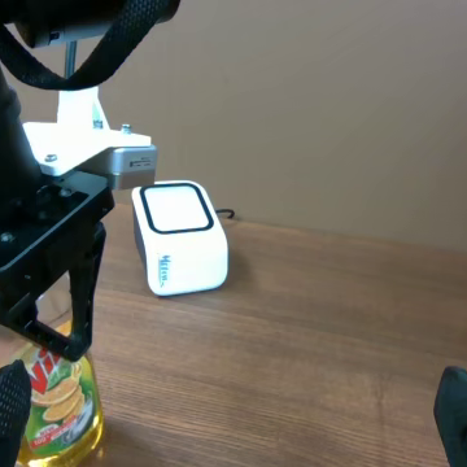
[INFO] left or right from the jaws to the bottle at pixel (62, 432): left
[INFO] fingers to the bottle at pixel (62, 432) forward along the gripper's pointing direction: 97 mm
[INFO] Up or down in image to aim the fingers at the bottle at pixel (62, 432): down
